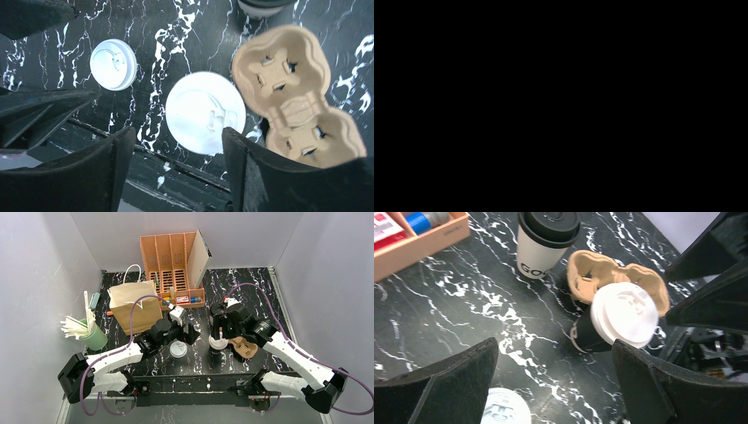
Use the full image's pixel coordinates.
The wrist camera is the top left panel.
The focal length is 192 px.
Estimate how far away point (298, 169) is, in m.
0.065
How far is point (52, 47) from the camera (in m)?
0.376
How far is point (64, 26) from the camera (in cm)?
36.0
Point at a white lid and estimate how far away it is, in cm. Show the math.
Position in the image: (205, 112)
Edges: (176, 141), (232, 83)
Span in the image = sqrt((232 - 176)**2 + (141 - 83)**2) = 81 px
Real span ~ 8.6 cm
Depth = focal length * real span / span in the image = 192 * 8.6 / 81 = 20.4 cm
